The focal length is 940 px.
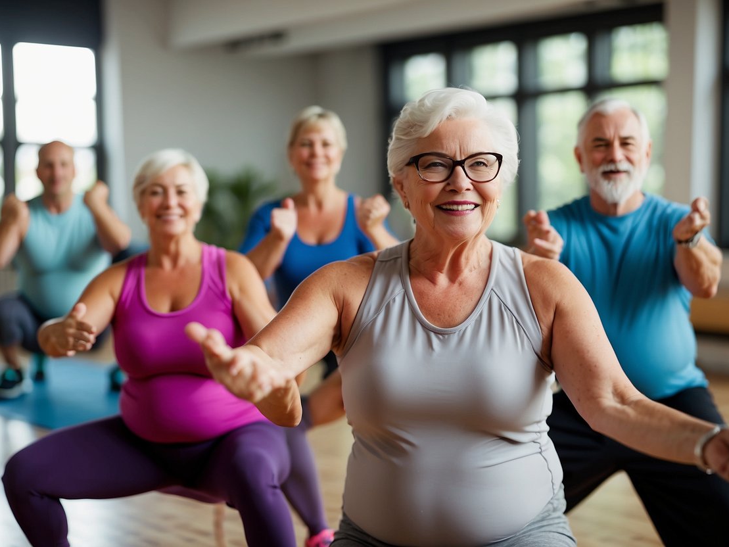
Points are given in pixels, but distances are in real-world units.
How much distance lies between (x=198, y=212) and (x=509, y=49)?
651 cm

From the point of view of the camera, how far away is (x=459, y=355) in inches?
62.4

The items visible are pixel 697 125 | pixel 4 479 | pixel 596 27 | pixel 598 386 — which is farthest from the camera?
pixel 596 27

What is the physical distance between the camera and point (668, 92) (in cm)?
660

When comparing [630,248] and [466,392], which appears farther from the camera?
[630,248]

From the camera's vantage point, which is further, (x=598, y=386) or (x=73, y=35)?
(x=73, y=35)

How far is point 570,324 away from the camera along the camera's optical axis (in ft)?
5.23

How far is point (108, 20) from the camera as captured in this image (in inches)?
359

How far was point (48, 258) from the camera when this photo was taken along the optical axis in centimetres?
510

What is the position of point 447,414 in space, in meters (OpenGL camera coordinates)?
(0.14, -0.24, -1.59)

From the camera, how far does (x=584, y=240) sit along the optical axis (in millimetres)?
2484

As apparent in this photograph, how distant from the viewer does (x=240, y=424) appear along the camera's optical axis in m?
2.37

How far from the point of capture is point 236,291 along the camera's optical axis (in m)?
2.37

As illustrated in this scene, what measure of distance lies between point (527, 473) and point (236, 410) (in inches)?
37.4

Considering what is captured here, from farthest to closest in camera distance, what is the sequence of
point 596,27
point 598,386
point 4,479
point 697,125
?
point 596,27
point 697,125
point 4,479
point 598,386

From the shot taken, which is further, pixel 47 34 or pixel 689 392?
pixel 47 34

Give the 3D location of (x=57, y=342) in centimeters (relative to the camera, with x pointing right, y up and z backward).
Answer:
(-74, -17, -226)

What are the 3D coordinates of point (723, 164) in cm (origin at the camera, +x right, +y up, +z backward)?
(257, 78, -675)

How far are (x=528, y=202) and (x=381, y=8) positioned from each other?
218 centimetres

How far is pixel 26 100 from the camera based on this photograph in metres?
8.88

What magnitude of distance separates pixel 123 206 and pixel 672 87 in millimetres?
5335

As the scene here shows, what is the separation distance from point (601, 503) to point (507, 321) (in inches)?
84.5

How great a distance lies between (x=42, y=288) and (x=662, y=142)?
4.94 meters
